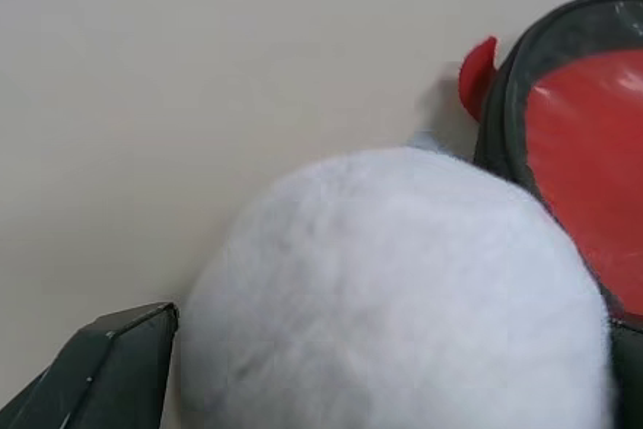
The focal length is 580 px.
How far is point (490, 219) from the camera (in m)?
0.085
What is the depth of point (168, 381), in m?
0.095
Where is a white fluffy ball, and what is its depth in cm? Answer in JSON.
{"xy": [395, 343], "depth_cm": 7.1}
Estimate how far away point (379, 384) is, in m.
0.069
